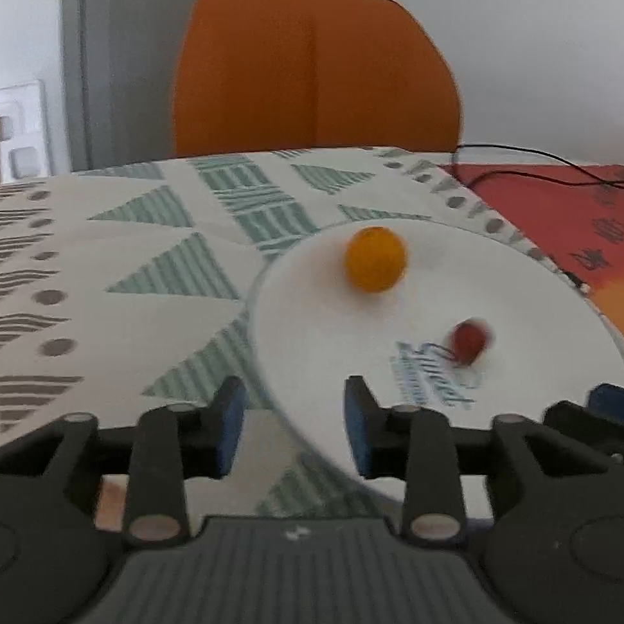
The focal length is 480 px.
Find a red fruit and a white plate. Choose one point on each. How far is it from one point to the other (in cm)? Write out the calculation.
Red fruit: pixel (470, 337), depth ≈ 23.9 cm
White plate: pixel (317, 331), depth ≈ 24.3 cm
Offset across the image ≈ 8.1 cm
Depth offset = 24.3 - 23.9 = 0.4 cm
Straight-line distance = sqrt(offset across the image^2 + depth offset^2) = sqrt(8.1^2 + 0.4^2) = 8.1 cm
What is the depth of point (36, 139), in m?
1.351
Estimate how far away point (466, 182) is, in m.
0.472
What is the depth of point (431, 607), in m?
0.044
